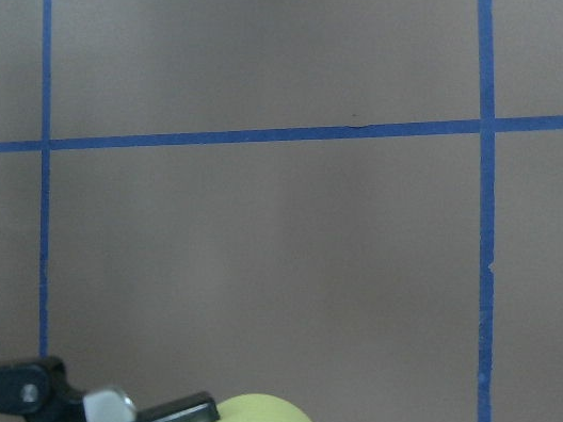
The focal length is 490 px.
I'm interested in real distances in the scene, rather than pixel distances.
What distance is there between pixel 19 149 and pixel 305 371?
0.349 meters

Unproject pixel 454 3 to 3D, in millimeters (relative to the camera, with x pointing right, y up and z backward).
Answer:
(130, 155, -364)

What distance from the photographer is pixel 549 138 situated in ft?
1.129

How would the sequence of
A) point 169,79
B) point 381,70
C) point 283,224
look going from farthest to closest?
point 169,79, point 283,224, point 381,70

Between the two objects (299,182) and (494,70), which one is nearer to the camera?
(494,70)

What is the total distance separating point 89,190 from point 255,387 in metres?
0.236

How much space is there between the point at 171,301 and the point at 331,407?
0.536 ft

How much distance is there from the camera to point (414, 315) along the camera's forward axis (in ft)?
1.222

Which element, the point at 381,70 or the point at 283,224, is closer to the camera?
the point at 381,70

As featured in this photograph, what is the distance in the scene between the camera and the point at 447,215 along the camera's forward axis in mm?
365

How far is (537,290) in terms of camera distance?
0.346 m

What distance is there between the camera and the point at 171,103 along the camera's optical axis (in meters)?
0.438

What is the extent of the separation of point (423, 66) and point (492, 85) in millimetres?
52

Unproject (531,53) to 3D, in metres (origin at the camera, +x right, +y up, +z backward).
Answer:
(0.179, 0.113, -0.348)

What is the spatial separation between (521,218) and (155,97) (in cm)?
32.0

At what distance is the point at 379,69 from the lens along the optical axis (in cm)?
38.1

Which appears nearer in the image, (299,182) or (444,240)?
(444,240)

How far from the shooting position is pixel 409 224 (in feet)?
1.226

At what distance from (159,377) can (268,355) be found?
106 mm

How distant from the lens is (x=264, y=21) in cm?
41.1

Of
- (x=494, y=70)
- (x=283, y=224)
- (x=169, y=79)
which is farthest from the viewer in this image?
(x=169, y=79)

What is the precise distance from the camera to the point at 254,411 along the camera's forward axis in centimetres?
16.9

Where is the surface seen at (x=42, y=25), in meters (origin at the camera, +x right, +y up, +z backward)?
(-0.234, 0.182, -0.482)
